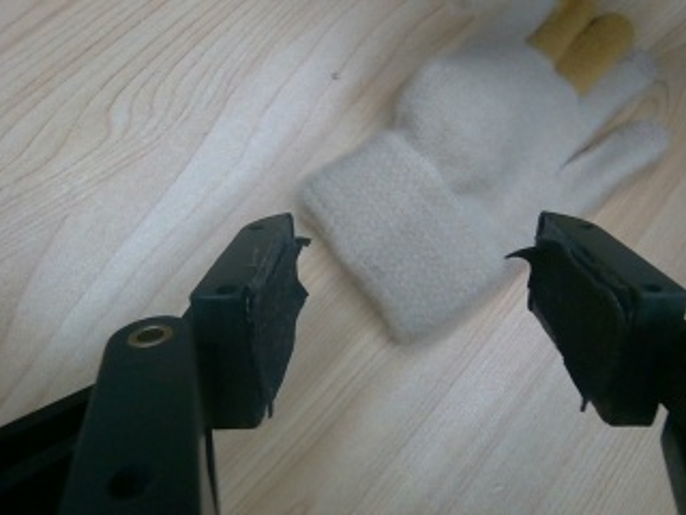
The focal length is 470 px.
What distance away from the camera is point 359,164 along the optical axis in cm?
19.9

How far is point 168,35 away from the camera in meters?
0.205

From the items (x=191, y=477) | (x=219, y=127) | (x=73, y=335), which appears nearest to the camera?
(x=191, y=477)

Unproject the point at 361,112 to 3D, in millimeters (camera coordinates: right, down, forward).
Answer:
(8, -64, 206)

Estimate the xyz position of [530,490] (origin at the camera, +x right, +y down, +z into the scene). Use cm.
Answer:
(7.1, 8.8, 17.0)

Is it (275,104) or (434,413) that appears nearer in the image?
(434,413)

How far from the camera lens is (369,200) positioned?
0.638 ft

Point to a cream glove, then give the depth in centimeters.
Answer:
[466, 170], 20.4 centimeters

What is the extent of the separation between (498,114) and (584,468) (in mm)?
157

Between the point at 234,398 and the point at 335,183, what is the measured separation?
0.127 metres

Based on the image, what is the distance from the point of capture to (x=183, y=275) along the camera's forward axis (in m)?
0.178

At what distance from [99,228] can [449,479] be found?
0.159m

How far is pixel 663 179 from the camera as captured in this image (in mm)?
215

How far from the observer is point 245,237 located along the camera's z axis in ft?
0.334

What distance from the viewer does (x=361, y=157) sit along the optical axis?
0.654ft

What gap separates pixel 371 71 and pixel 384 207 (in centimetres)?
6.6

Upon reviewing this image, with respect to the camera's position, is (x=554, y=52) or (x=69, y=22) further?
(x=554, y=52)

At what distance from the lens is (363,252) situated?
0.188m
